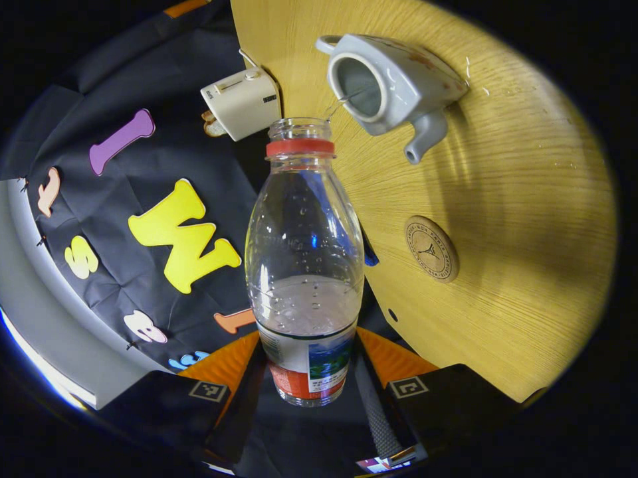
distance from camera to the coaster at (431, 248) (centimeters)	25.1
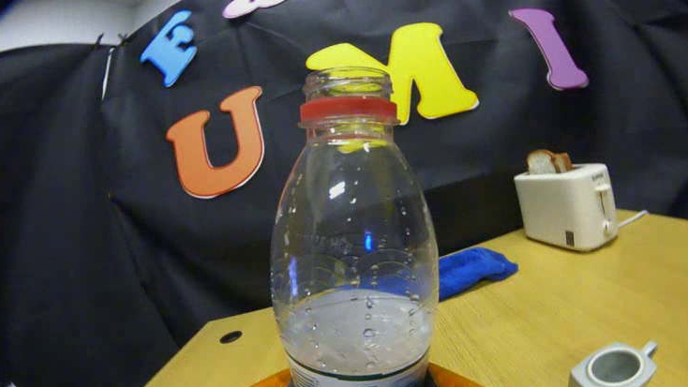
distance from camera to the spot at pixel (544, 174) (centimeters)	45.5
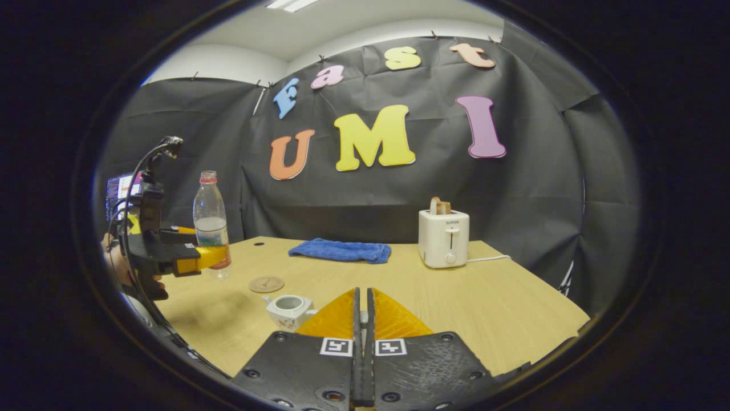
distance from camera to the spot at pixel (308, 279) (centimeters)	42.2
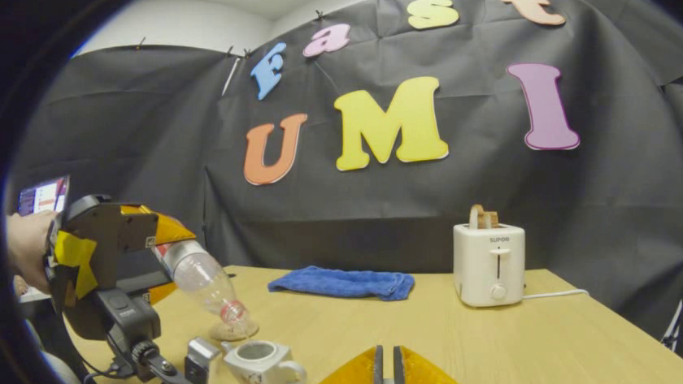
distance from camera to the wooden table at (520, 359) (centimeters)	18.2
